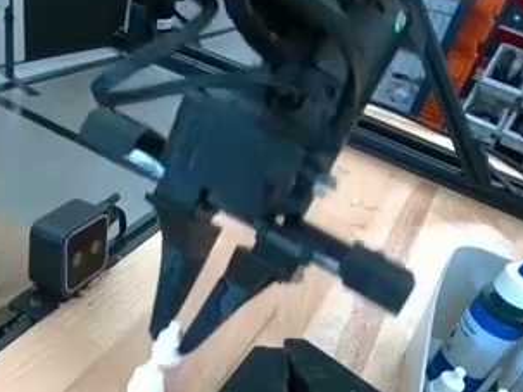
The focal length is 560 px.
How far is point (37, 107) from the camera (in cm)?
232.7
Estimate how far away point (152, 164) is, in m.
0.287
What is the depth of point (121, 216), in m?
0.433
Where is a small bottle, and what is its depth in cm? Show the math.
Pixel: (499, 318)
Opposite edges: (476, 297), (522, 336)
Size in pixels = sqrt((522 - 476)^2 + (336 - 297)^2) = 60 px
Real size ≈ 3.3 cm
Distance from the camera = focal length * real size / size in pixels = 560 * 3.3 / 60 = 30.8 cm
